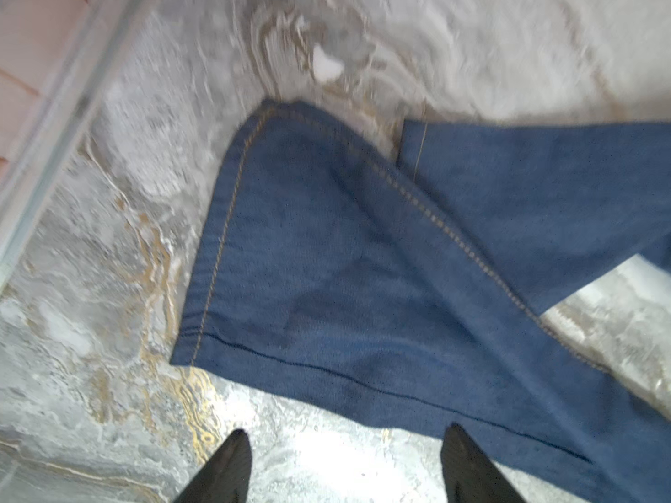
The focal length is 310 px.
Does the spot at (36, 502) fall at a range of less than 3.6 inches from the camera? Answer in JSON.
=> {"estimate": false}
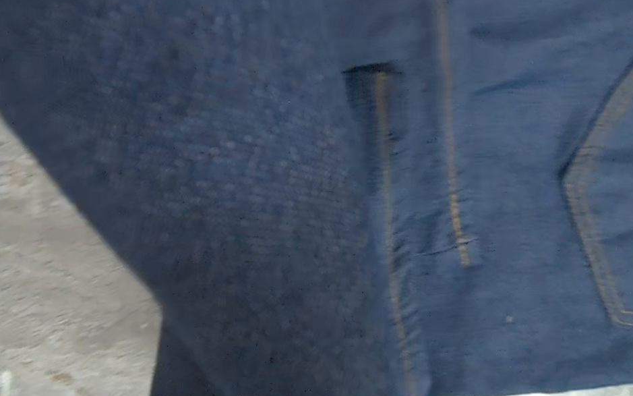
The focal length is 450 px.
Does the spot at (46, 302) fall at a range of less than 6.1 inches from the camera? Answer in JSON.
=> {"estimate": false}
